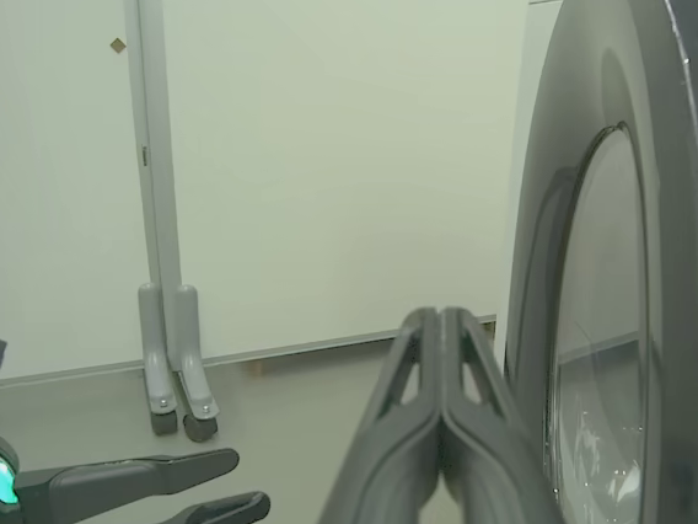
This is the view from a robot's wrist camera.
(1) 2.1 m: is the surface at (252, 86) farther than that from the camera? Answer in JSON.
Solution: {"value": false}
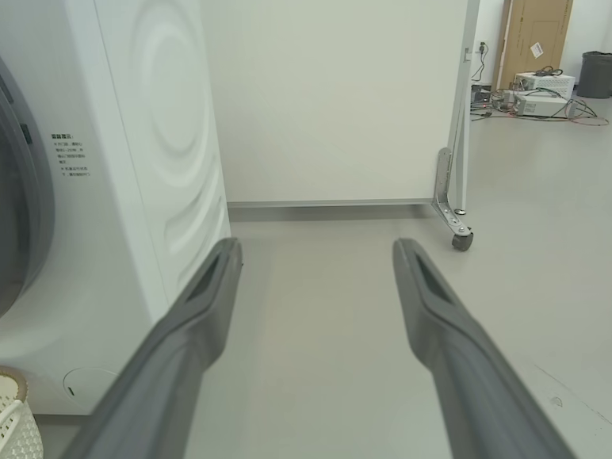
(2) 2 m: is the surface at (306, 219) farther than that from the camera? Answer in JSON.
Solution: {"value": false}
